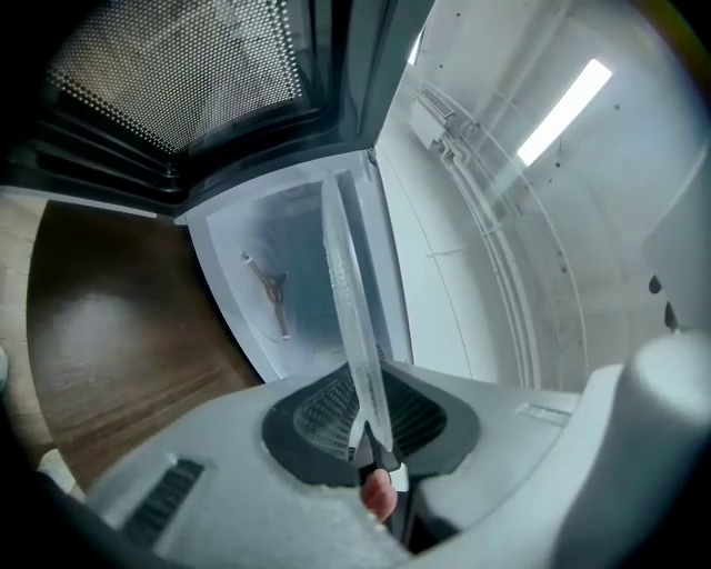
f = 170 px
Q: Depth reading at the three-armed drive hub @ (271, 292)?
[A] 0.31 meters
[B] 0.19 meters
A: A
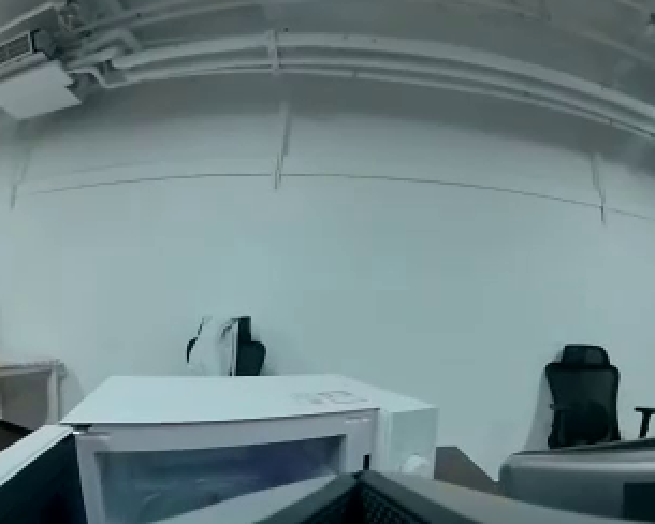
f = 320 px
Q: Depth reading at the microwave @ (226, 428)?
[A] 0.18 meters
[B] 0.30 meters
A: B
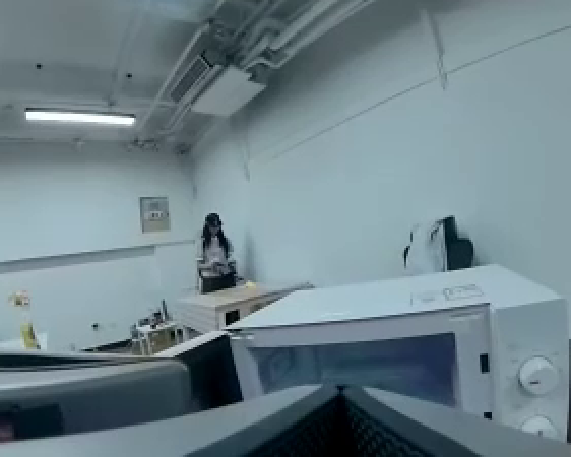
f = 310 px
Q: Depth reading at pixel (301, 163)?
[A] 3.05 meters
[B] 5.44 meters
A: A
